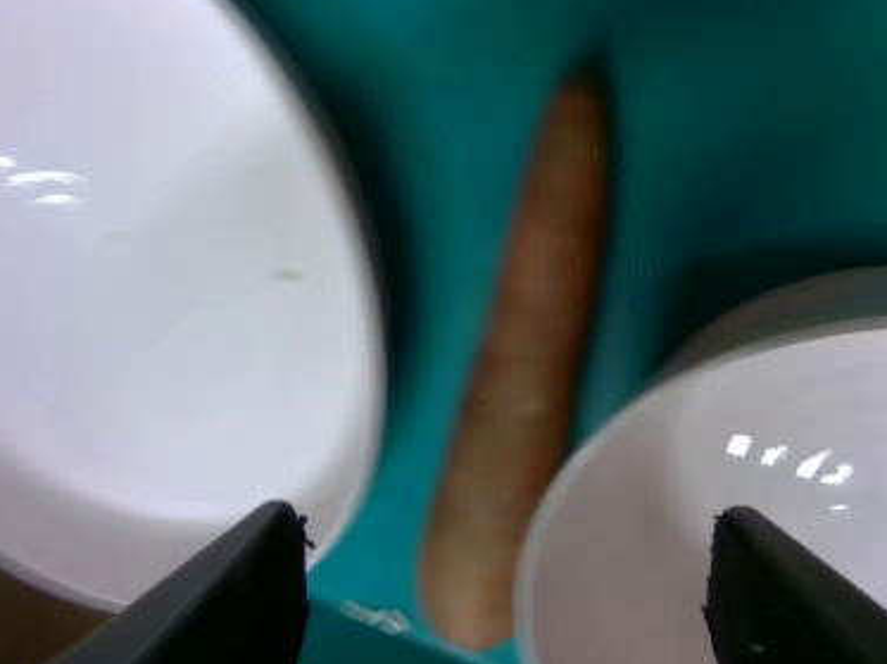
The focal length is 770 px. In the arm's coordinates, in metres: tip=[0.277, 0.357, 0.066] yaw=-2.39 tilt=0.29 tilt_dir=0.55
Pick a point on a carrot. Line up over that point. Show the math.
Carrot: at (519, 398)
Where the gripper would land: (587, 349)
Error right in the image ~ -0.011 m
Error up in the image ~ -0.009 m
Image right, in the arm's axes = (cos(yaw), sin(yaw)) = (cos(-2.39), sin(-2.39)) = (-0.731, -0.683)
Image up, in the arm's axes = (-sin(yaw), cos(yaw)) = (0.683, -0.731)
Move = error right * image right + error up * image up = -0.011 * (-0.731, -0.683) + (-0.009) * (0.683, -0.731) = (0.002, 0.014) m
Target = tip + move = (0.277, 0.357) + (0.002, 0.014) = (0.279, 0.371) m
Length of the move = sqrt(0.002**2 + 0.014**2) = 0.014 m
Lined up before moving (within 0.02 m)? 0.014 < 0.02, so yes
